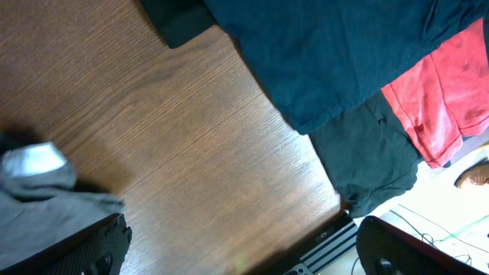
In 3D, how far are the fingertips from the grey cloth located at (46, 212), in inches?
10.3
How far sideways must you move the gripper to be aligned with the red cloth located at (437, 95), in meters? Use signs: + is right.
+0.249
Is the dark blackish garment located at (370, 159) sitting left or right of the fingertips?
right
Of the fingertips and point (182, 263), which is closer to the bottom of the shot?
point (182, 263)
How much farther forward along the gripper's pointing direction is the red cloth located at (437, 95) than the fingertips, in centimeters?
23.9
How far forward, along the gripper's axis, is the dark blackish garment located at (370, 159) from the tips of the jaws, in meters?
0.228
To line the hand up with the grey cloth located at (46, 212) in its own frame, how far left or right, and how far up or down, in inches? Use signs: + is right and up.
(-8.0, -4.2)
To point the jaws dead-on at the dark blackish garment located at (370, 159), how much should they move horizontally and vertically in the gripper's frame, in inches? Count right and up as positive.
(+7.0, -3.9)
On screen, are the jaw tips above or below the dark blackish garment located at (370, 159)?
below
